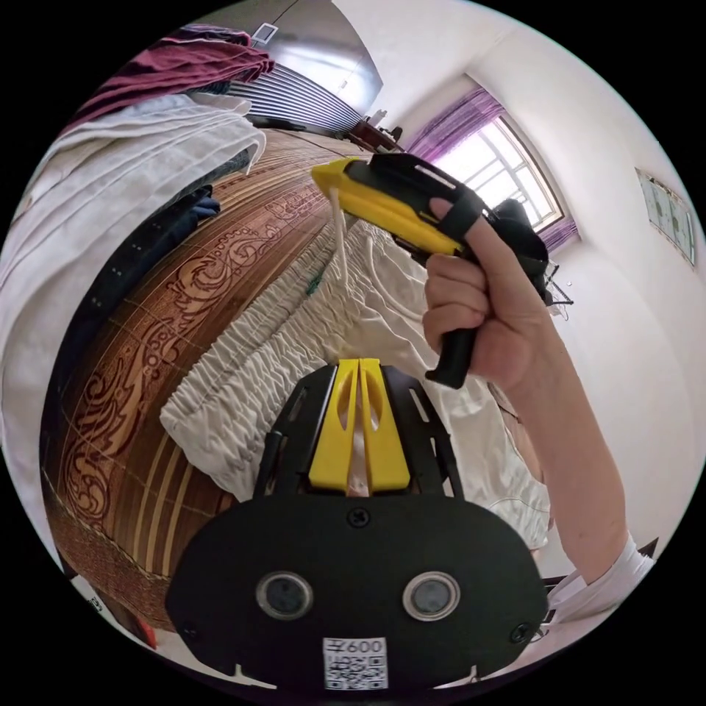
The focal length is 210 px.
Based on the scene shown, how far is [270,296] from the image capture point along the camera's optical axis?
0.22 metres

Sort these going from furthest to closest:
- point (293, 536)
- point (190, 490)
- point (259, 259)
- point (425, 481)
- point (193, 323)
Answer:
point (259, 259), point (193, 323), point (190, 490), point (425, 481), point (293, 536)

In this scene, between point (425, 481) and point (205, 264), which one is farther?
point (205, 264)

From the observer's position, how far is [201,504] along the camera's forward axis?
0.11 metres

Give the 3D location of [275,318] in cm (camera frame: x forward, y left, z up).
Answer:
(21.5, 9.0, 4.6)

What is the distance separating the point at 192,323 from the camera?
164mm

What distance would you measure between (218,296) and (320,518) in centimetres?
23.0

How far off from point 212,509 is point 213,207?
36.9cm

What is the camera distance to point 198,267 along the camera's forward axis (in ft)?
0.60

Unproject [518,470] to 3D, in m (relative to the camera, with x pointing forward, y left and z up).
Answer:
(0.496, -0.529, -0.358)

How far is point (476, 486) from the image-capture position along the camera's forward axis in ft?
1.06

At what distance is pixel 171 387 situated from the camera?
0.14 m

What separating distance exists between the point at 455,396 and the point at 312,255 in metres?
0.36

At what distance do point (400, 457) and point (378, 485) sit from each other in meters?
0.01

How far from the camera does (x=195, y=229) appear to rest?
0.629 ft

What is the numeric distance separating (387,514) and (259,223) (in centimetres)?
37.1

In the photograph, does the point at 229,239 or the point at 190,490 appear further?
the point at 229,239

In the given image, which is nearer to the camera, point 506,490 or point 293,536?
point 293,536

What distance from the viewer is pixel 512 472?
456 mm

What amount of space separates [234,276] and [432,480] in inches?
10.45

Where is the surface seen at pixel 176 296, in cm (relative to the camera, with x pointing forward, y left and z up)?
(15.9, 18.5, 6.6)

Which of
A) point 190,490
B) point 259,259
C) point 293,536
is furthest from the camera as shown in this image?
point 259,259

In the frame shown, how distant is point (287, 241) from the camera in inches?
11.11
